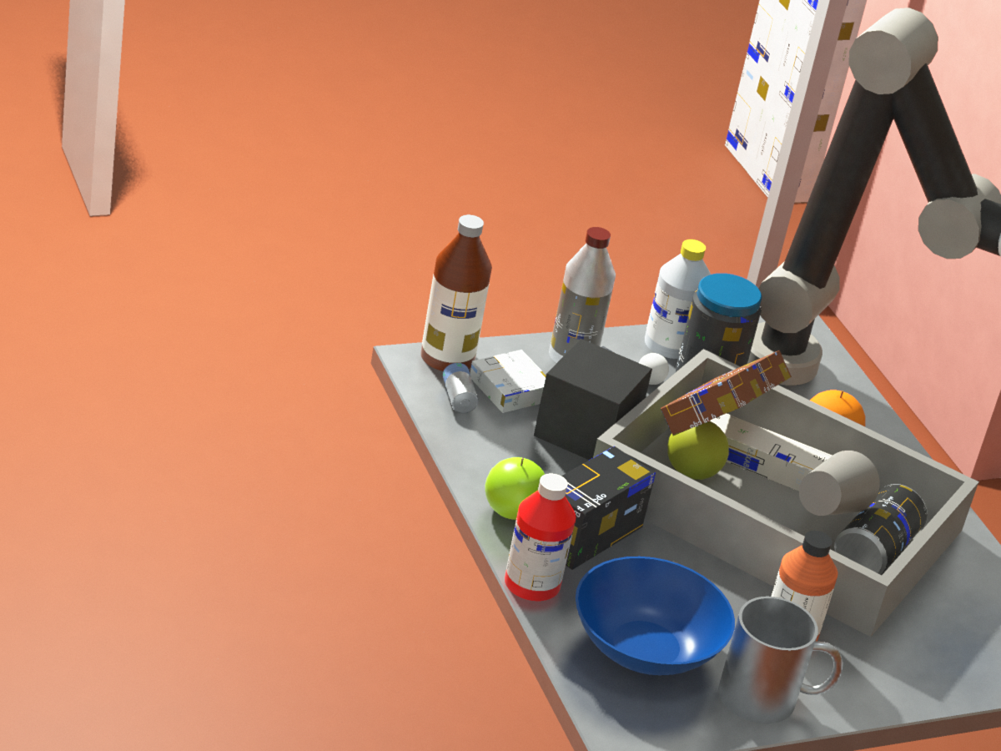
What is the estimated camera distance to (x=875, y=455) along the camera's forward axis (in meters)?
2.807

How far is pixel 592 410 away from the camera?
2.761 metres

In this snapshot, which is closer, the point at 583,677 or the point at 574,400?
the point at 583,677

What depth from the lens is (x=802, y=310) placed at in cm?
292.8

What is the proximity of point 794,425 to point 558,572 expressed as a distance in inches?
17.66

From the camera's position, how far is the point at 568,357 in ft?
9.195

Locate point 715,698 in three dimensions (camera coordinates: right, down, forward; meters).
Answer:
(0.230, 0.346, 2.484)

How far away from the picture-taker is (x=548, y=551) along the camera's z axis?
252.9cm

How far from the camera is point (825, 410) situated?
2.829 meters

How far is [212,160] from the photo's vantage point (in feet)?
15.074

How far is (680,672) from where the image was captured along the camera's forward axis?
8.113 ft

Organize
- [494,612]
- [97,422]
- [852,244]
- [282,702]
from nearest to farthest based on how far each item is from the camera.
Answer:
[282,702]
[494,612]
[97,422]
[852,244]

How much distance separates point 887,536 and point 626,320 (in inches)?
68.14

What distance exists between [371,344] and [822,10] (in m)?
0.993

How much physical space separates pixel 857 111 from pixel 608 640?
72.5 centimetres

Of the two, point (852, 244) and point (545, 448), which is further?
point (852, 244)

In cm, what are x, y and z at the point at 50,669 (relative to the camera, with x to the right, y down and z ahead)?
(-65.0, 42.5, 335.6)
